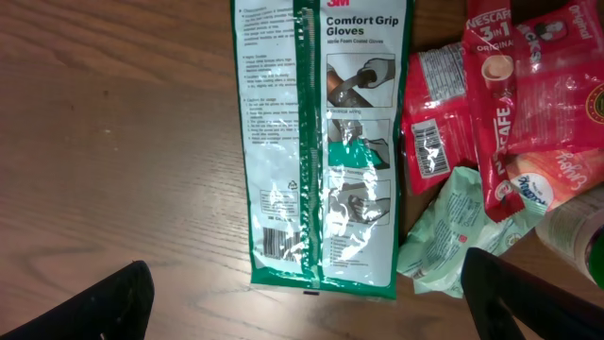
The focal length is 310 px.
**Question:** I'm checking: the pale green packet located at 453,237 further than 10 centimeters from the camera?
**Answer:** yes

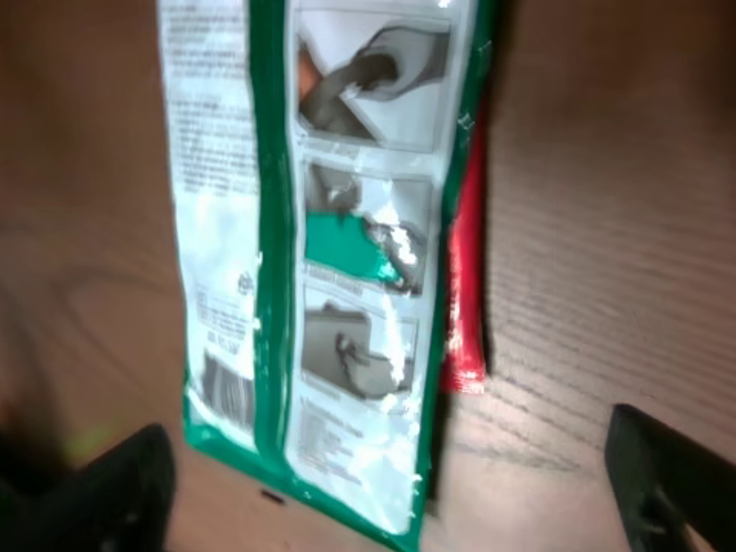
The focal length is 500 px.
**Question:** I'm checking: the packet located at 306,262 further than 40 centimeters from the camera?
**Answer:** no

